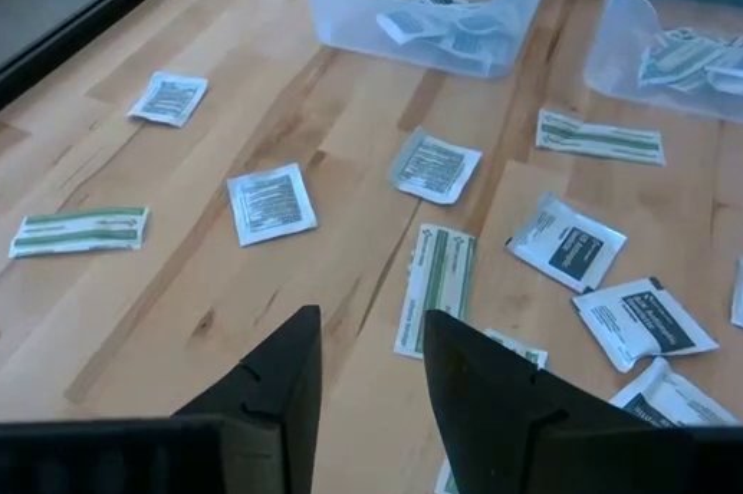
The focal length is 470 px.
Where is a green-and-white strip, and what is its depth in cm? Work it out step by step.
Pixel: (105, 229)
Edge pixels: (16, 236), (144, 227)
Size in pixels = sqrt((144 - 16)^2 + (236 - 227)^2) = 128 px
Actual size: about 8.8 cm
Distance = focal length * actual size / size in pixels = 470 * 8.8 / 128 = 32.3 cm
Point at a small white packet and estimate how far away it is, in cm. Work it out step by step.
Pixel: (638, 322)
Edge pixels: (634, 282), (653, 356)
Size in pixels = sqrt((653 - 634)^2 + (356 - 282)^2) = 76 px
Actual size: about 4.4 cm
Distance = focal length * actual size / size in pixels = 470 * 4.4 / 76 = 27.2 cm
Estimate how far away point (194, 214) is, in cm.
31.7
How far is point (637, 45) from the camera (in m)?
0.33
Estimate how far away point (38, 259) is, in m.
0.30
